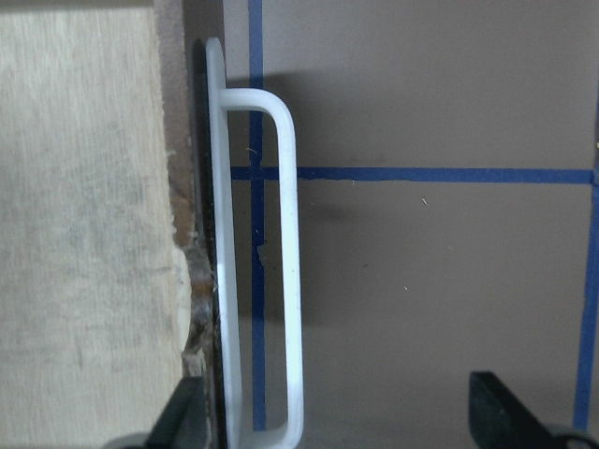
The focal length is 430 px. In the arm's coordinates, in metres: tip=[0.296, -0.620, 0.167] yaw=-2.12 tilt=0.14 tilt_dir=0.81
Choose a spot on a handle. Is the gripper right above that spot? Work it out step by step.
Handle: at (223, 98)
Going straight down, the gripper lands at: (348, 287)
Offset right in the picture ≈ -0.046 m
Offset up in the picture ≈ 0.110 m
Picture right, in the arm's axes = (cos(yaw), sin(yaw)) = (cos(-2.12), sin(-2.12)) = (-0.522, -0.853)
Picture up, in the arm's axes = (-sin(yaw), cos(yaw)) = (0.853, -0.522)
Move = offset right · picture right + offset up · picture up = -0.046 · (-0.522, -0.853) + 0.110 · (0.853, -0.522) = (0.118, -0.018) m
New position = tip + move = (0.296, -0.620) + (0.118, -0.018) = (0.414, -0.638) m
Distance to move = √(0.118² + (-0.018)²) = 0.119 m
Lined up (within 0.02 m)? 0.119 ≥ 0.02, so no
